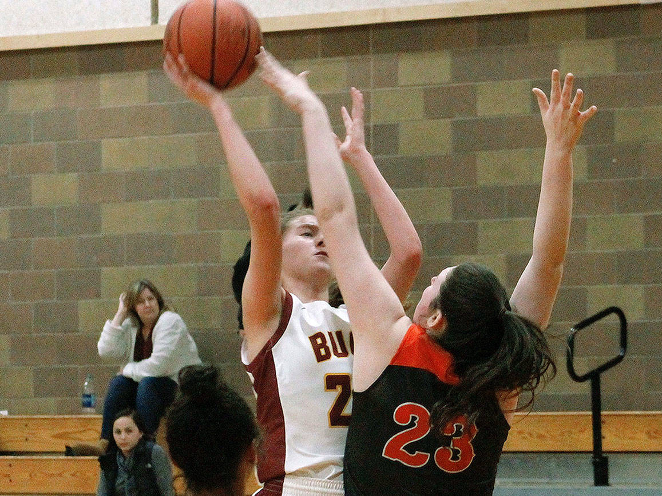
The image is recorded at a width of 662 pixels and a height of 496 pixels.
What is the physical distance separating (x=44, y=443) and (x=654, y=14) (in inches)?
205

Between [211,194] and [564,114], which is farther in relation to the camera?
[211,194]

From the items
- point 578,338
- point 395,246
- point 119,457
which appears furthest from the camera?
point 578,338

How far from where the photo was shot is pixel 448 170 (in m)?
12.9

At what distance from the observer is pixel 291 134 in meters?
13.5

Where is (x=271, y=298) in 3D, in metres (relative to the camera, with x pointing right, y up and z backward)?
(-0.15, -0.12, -4.48)

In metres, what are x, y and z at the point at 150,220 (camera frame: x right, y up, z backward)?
(-1.37, 0.21, -13.86)

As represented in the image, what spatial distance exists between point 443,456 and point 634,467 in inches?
282

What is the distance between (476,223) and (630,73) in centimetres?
148

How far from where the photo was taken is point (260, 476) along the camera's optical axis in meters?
4.64

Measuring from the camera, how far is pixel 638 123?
12.5m

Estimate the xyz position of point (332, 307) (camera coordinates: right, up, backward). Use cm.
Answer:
(0, -17, -527)

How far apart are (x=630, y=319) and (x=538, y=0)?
2297 millimetres

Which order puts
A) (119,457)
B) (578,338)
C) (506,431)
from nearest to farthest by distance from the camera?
1. (506,431)
2. (119,457)
3. (578,338)

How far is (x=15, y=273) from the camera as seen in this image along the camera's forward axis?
14324 mm

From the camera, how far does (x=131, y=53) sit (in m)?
14.0

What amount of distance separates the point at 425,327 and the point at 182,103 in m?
9.82

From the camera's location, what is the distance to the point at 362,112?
5.09 meters

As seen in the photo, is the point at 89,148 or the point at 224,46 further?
the point at 89,148

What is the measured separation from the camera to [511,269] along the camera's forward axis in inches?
498

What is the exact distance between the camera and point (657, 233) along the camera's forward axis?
1238 centimetres

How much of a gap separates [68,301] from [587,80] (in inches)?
171
